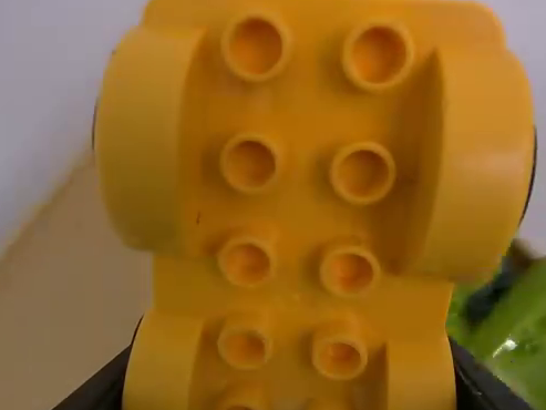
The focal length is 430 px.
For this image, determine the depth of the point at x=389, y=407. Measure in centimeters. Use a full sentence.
Looking through the camera, the point at x=389, y=407 is about 6.3 cm away.
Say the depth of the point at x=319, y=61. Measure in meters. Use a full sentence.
The depth of the point at x=319, y=61 is 0.065 m.
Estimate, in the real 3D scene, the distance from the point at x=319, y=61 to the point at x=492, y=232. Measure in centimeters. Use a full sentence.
The distance of the point at x=319, y=61 from the point at x=492, y=232 is about 3.5 cm.
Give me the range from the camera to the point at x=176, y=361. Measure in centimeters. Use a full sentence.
The z-distance from the camera to the point at x=176, y=361 is 7.2 cm.
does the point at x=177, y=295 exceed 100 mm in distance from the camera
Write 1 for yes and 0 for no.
0
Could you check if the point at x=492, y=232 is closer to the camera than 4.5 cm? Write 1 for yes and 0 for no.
0
